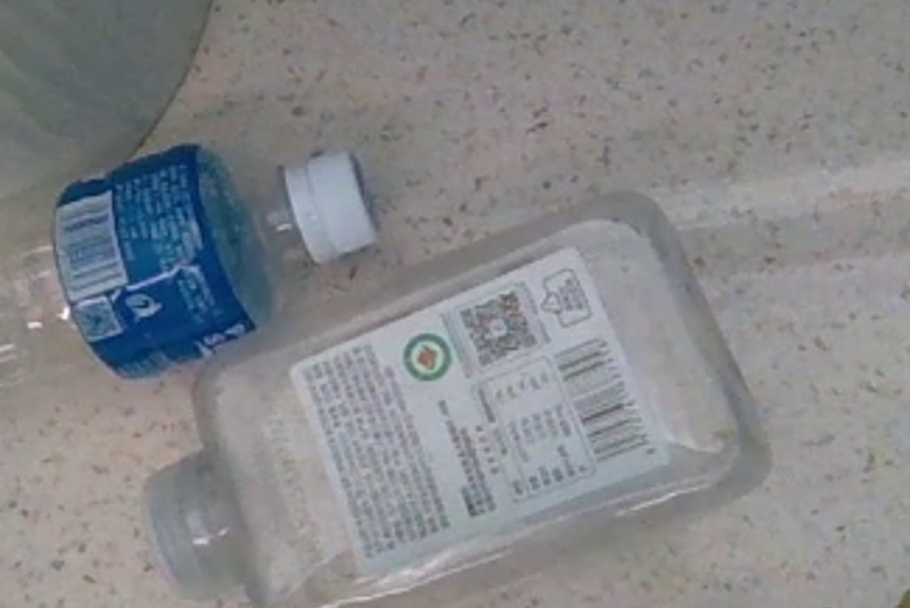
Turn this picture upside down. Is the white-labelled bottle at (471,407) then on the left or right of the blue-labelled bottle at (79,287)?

Left.

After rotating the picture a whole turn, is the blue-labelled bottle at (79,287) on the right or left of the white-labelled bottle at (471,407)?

Left.

